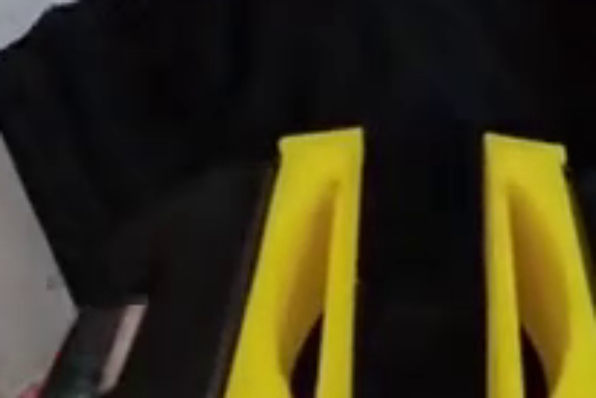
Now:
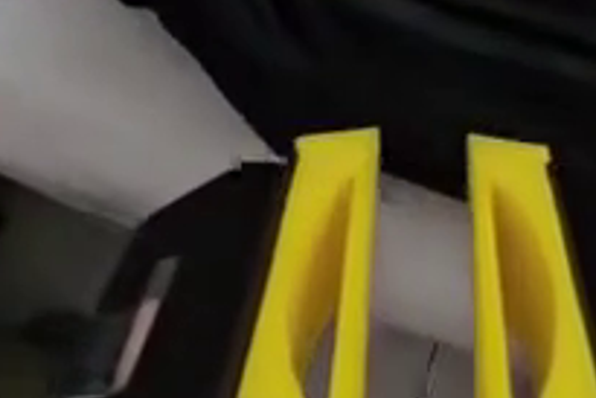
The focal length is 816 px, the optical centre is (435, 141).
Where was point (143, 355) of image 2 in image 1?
on the gripper
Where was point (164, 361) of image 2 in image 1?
on the gripper
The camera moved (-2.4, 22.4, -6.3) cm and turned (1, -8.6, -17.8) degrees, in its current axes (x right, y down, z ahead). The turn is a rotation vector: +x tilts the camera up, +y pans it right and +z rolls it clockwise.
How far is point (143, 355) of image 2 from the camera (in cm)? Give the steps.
Same point in image 1: it moves with the camera, so can't triangulate
Depth by eye ≈ 8.3 cm
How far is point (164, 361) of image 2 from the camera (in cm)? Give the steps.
Same point in image 1: it moves with the camera, so can't triangulate
Depth by eye ≈ 8.3 cm
